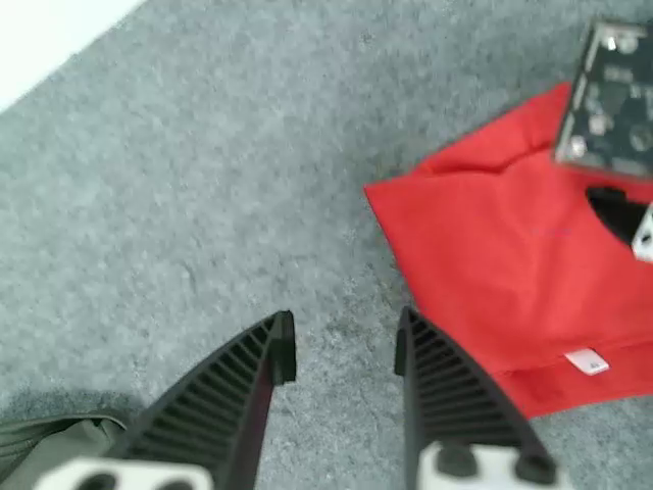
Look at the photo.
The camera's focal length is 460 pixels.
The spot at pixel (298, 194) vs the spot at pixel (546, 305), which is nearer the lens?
the spot at pixel (546, 305)
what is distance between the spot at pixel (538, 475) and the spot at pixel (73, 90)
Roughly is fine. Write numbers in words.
seventeen inches
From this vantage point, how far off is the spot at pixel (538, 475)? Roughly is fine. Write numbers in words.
three inches
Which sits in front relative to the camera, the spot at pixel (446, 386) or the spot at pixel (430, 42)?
the spot at pixel (446, 386)
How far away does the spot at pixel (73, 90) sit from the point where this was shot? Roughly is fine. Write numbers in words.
fifteen inches
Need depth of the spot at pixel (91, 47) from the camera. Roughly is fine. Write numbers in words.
fifteen inches
